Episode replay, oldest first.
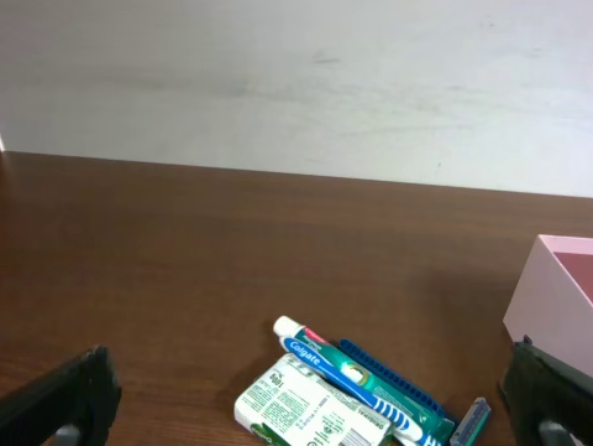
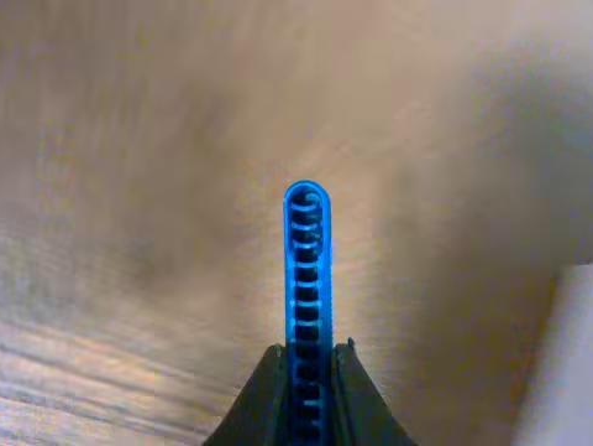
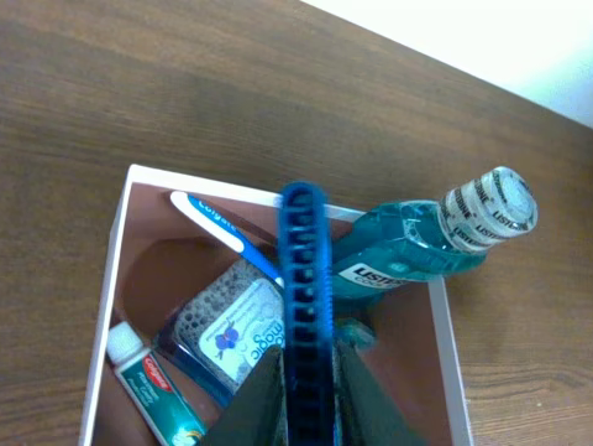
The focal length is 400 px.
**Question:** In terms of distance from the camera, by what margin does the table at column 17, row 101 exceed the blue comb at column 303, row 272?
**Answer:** The depth of the table at column 17, row 101 minus the depth of the blue comb at column 303, row 272 comes out to 18.0 cm.

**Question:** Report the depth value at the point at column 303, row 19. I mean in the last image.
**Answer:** Looking through the camera, the point at column 303, row 19 is about 43.5 cm away.

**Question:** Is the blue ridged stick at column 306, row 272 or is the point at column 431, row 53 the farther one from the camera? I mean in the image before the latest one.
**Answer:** Looking at the blue ridged stick at column 306, row 272 and the point at column 431, row 53, the one further back is the point at column 431, row 53.

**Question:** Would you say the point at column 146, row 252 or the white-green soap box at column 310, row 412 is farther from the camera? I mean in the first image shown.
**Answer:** When the point at column 146, row 252 and the white-green soap box at column 310, row 412 are compared by camera distance, the farther is the point at column 146, row 252.

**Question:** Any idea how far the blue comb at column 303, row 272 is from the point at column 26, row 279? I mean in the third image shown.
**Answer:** distance from the blue comb at column 303, row 272 to the point at column 26, row 279 is roughly 21.4 cm

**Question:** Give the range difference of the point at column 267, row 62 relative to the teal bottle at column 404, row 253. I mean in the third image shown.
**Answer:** The front-to-back separation from the teal bottle at column 404, row 253 back to the point at column 267, row 62 is 18.7 cm.

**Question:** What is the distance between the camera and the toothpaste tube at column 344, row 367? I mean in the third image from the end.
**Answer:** Judging by eye, the toothpaste tube at column 344, row 367 is 28.4 cm from the camera.

